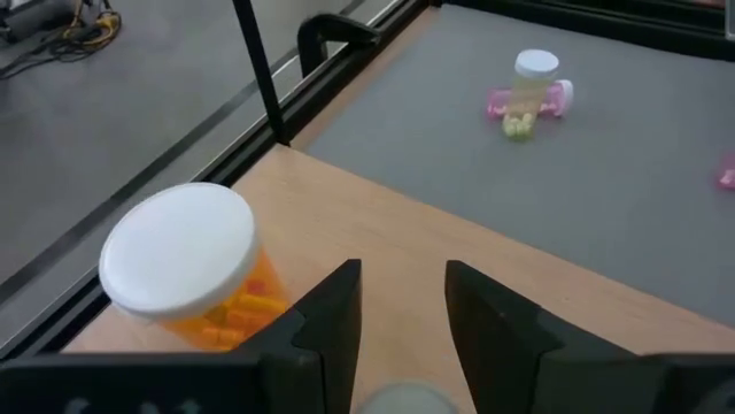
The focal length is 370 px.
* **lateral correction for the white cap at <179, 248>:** left
